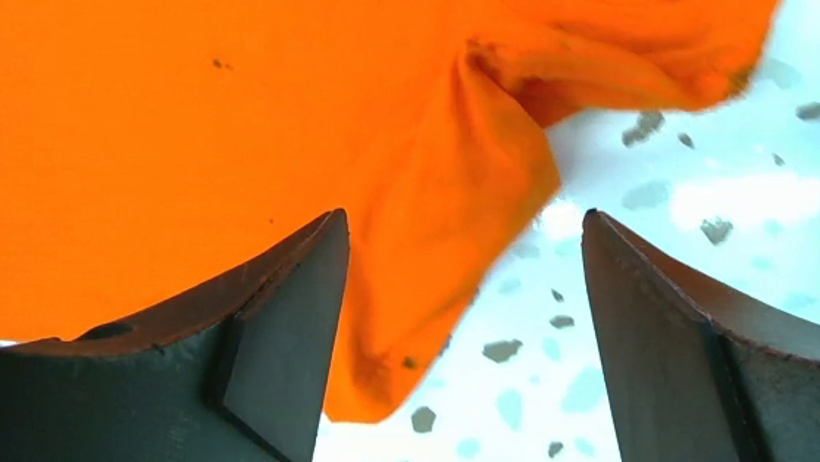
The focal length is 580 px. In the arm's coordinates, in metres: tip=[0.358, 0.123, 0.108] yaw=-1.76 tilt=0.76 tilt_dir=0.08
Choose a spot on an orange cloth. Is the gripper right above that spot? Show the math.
Orange cloth: pixel (275, 8)
Spot straight below the gripper: (512, 176)
Offset right in the picture ~ -0.109 m
Offset up in the picture ~ 0.066 m
Picture right, in the arm's axes = (cos(yaw), sin(yaw)) = (cos(-1.76), sin(-1.76)) = (-0.188, -0.982)
Picture up, in the arm's axes = (-sin(yaw), cos(yaw)) = (0.982, -0.188)
Move = offset right * picture right + offset up * picture up = -0.109 * (-0.188, -0.982) + 0.066 * (0.982, -0.188) = (0.085, 0.095) m
Target = tip + move = (0.358, 0.123) + (0.085, 0.095) = (0.443, 0.218) m
Length of the move = sqrt(0.085**2 + 0.095**2) = 0.127 m
Lined up (within 0.02 m)? 0.127 >= 0.02, so no
